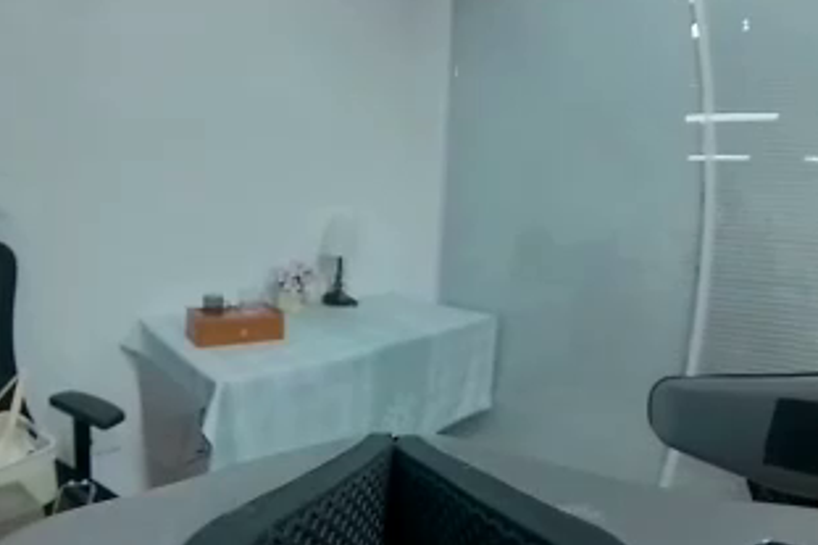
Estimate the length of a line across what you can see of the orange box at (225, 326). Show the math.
Real size ≈ 25.2 cm
Endpoints: (187, 328), (282, 324)
Size in pixels = √((282 − 187)² + (328 − 324)²) = 95 px
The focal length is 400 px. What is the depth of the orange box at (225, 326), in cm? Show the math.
Depth = focal length × real size ÷ size in pixels = 400 × 25.2 ÷ 95 = 106.1 cm
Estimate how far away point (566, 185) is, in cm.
148.1
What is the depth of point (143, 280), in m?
1.14
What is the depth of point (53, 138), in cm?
90.9
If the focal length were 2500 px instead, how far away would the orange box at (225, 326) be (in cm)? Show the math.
Depth = focal length × real size ÷ size in pixels = 2500 × 25.2 ÷ 95 = 663.2 cm
